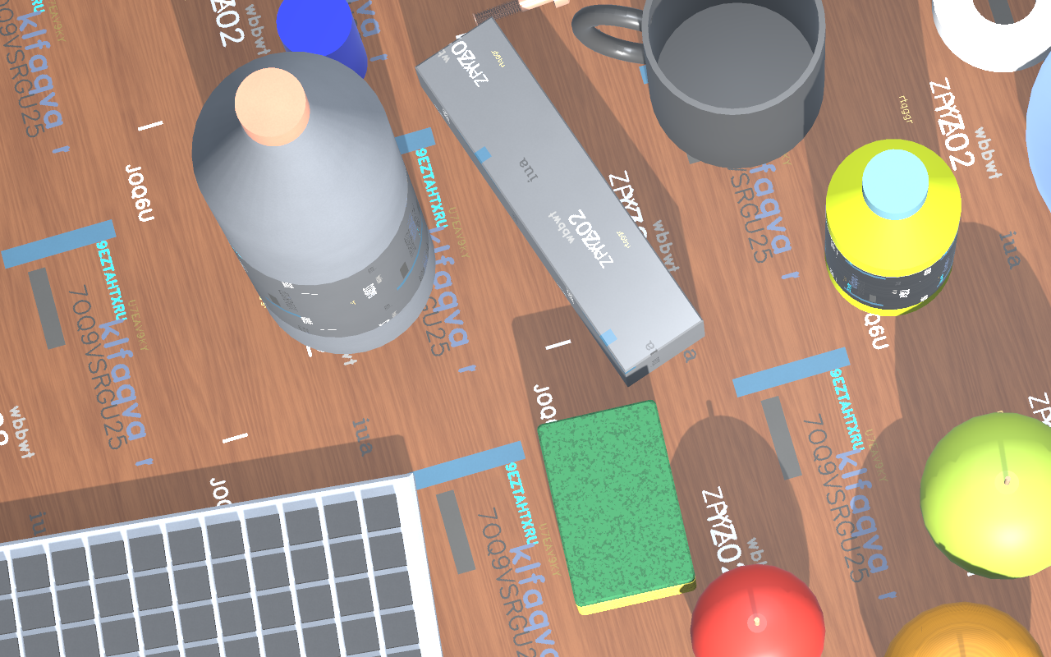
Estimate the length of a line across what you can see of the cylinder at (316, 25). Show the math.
True size ≈ 4.4 cm
Edges: (277, 12), (361, 41)
Size in pixels = √((361 - 277)² + (41 - 12)²) = 89 px
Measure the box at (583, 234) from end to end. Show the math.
True size ≈ 18.7 cm
Edges: (451, 42), (669, 359)
Size in pixels = √((669 - 451)² + (359 - 42)²) = 385 px
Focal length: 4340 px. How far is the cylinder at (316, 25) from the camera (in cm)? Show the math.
Distance = focal length × true size / size in pixels = 4340 × 4.4 / 89 = 214.6 cm
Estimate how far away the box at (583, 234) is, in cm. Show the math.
Distance = focal length × true size / size in pixels = 4340 × 18.7 / 385 = 210.8 cm
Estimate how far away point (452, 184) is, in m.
2.130
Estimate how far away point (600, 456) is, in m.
2.061
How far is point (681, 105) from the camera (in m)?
2.037
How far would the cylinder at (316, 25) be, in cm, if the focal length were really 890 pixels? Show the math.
Distance = focal length × true size / size in pixels = 890 × 4.4 / 89 = 44.0 cm
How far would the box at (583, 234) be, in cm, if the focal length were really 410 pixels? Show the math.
Distance = focal length × true size / size in pixels = 410 × 18.7 / 385 = 19.9 cm
